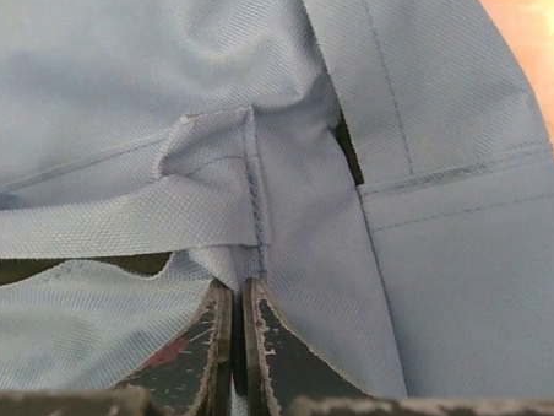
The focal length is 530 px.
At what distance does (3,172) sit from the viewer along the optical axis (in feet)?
0.69

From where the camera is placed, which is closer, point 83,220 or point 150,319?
point 83,220

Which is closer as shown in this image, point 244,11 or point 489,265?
point 489,265

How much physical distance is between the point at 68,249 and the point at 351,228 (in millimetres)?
87

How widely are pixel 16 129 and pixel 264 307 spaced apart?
0.489 ft

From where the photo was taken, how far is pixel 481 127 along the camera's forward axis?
16.9cm

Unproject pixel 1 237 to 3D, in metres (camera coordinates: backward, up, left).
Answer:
(-0.149, -0.008, 0.079)

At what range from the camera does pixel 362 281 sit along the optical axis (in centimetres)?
16.9

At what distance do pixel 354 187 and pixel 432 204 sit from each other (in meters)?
0.03

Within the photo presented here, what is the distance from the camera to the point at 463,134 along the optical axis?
0.17 m

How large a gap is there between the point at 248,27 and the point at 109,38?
2.33 inches

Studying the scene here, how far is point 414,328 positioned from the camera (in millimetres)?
170

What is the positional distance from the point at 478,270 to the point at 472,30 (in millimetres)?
75

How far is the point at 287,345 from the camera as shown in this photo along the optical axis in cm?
9.5

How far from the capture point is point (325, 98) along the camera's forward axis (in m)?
0.18

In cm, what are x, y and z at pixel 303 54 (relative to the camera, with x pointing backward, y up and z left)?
(-18.2, 5.2, -0.9)

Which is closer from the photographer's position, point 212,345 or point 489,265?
point 212,345

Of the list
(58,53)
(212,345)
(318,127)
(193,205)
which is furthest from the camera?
(58,53)

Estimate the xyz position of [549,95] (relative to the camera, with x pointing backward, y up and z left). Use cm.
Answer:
(-21.3, 4.5, -10.7)

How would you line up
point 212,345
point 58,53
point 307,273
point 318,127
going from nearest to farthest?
point 212,345
point 307,273
point 318,127
point 58,53

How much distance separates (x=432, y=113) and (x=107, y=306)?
0.12 m

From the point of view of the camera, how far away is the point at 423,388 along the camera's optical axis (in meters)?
0.17

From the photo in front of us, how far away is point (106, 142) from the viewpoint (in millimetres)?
201
